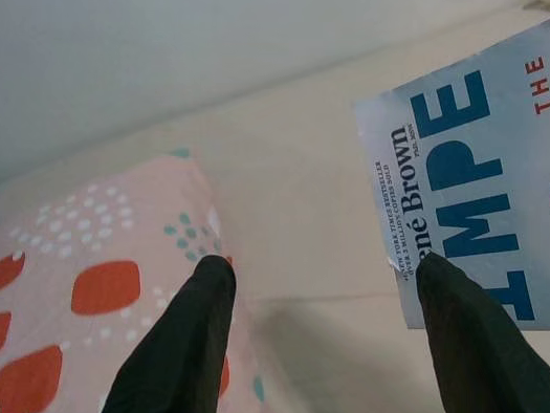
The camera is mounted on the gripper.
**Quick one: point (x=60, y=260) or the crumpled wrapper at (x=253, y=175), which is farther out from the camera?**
Not in view

